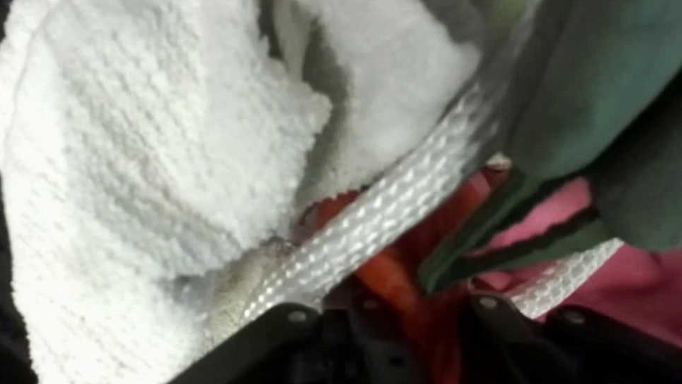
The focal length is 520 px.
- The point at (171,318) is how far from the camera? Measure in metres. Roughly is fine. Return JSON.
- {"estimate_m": 0.14}
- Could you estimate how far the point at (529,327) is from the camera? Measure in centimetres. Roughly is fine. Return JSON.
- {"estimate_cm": 12}
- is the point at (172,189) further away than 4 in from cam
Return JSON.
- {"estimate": true}
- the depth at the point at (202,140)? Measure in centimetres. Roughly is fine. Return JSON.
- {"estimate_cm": 13}
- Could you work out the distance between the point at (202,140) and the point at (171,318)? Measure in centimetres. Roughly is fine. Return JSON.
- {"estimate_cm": 5}
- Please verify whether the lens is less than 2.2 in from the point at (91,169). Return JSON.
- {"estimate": false}
